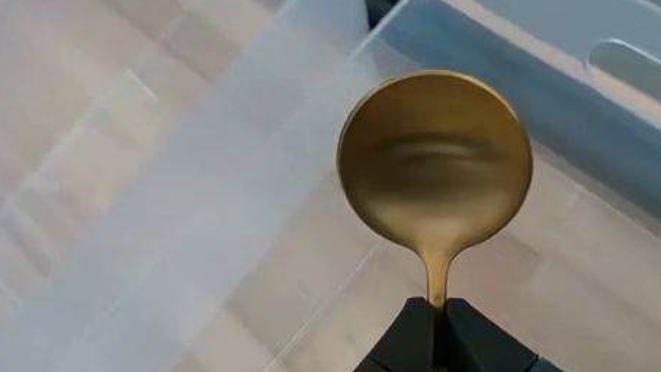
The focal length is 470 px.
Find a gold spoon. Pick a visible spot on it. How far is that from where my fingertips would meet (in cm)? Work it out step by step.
Where the fingertips would meet: pixel (444, 316), depth ≈ 10.9 cm
Gold spoon: pixel (433, 146), depth ≈ 10.6 cm
Forward = object depth − fingertip depth = 10.6 − 10.9 = -0.3 cm
Right of the fingertips ≈ -0.3 cm
Down from the fingertips ≈ -3.9 cm
Straight-line distance = √(forward² + right² + down²) = √((-0.3)² + (-0.3)² + (-3.9)²) = 3.9 cm
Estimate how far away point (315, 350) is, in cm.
17.9
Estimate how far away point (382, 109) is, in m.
0.106
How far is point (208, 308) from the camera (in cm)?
19.2
